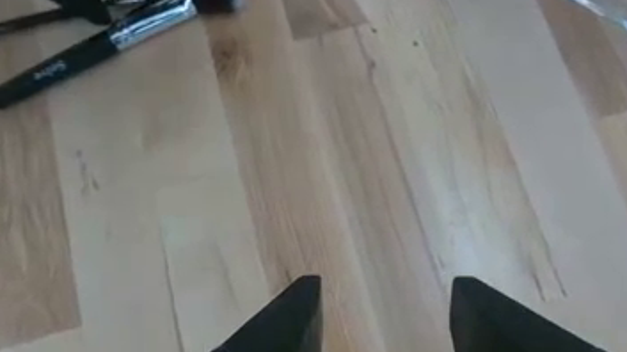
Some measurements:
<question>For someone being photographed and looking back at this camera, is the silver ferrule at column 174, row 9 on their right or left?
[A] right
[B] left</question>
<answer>A</answer>
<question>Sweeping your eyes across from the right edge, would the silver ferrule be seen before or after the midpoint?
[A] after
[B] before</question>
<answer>A</answer>
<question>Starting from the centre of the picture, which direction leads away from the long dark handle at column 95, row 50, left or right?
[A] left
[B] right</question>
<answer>B</answer>
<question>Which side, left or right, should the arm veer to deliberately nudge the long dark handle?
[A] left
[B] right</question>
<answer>A</answer>
